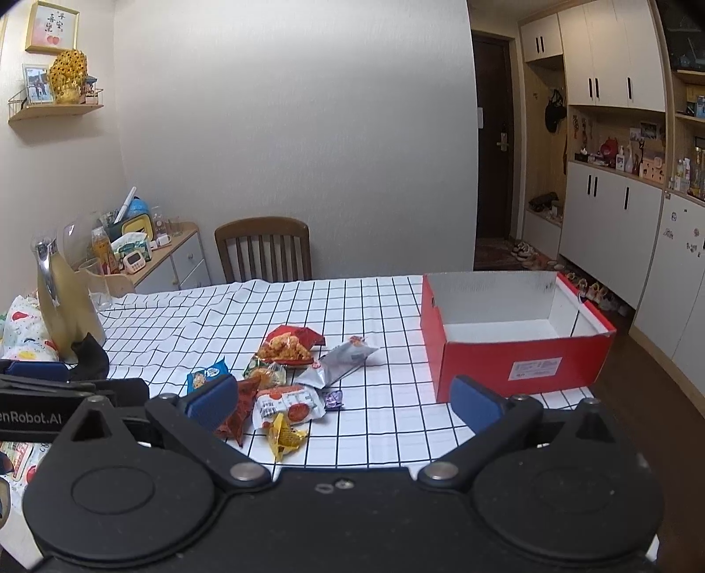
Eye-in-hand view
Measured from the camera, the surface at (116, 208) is 3.8 ft away.
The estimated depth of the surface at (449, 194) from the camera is 4.5 ft.
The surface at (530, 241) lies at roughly 9.2 ft from the camera.
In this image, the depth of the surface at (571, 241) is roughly 7.0 ft.
